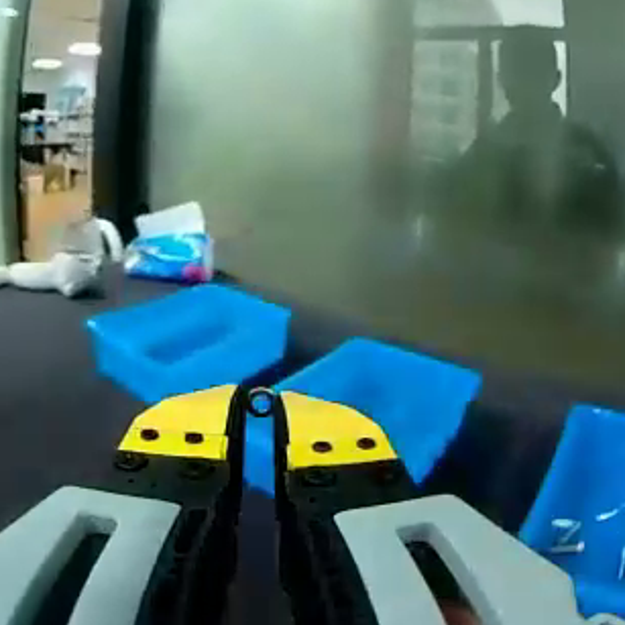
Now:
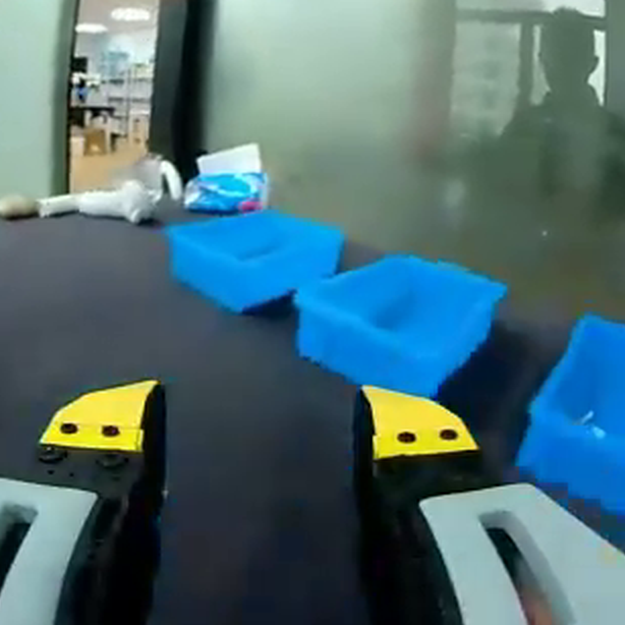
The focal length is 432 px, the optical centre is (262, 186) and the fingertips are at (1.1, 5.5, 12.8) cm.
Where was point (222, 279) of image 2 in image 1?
[150, 382]
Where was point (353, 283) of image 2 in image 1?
[310, 379]
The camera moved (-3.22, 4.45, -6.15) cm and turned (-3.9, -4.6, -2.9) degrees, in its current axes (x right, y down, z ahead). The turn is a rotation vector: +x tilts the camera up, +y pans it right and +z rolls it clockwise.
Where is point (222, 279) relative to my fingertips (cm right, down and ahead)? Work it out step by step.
In image 1: (150, 382)
Lens distortion: too large to triangulate
Depth by eye ≈ 38.8 cm
Right of the camera ≈ -3.6 cm
Down from the camera ≈ 8.6 cm
Offset = (right, down, depth) - fingertips = (-3.6, 8.6, 38.8) - (1.1, 5.5, 12.8) = (-4.7, 3.1, 26.0) cm
Between the fingers? no
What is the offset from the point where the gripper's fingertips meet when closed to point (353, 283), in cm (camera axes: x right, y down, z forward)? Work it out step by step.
In image 1: (310, 379)
Lens distortion: too large to triangulate
Depth by eye ≈ 35.9 cm
Right of the camera ≈ 7.8 cm
Down from the camera ≈ 8.4 cm
Offset = (right, down, depth) - fingertips = (7.8, 8.4, 35.9) - (1.1, 5.5, 12.8) = (6.7, 2.9, 23.1) cm
Between the fingers? no
